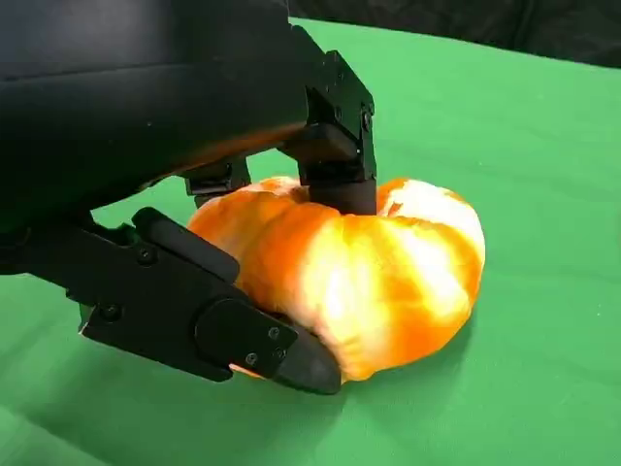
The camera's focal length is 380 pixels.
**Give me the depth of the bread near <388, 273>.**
11.9 centimeters

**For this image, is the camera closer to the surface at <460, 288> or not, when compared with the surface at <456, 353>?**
yes

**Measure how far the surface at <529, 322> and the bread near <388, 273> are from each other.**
8.1 centimeters

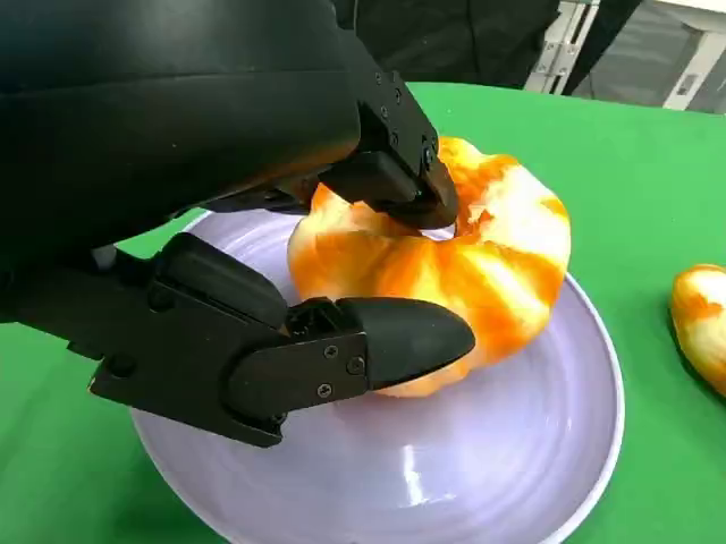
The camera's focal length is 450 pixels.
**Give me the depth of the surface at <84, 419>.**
16.3 centimeters

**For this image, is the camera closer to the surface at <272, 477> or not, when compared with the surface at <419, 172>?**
no

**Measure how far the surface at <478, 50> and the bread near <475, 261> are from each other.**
86.3 centimeters

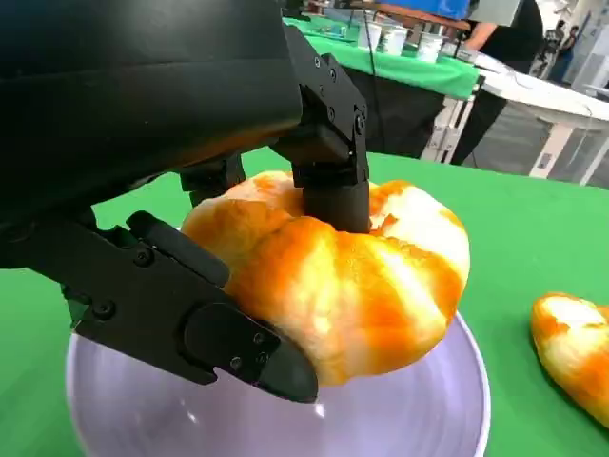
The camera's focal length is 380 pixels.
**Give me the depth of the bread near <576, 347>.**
20.4 centimeters

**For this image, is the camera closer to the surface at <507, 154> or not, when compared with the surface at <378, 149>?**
no

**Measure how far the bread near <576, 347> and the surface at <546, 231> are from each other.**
23.1 centimeters

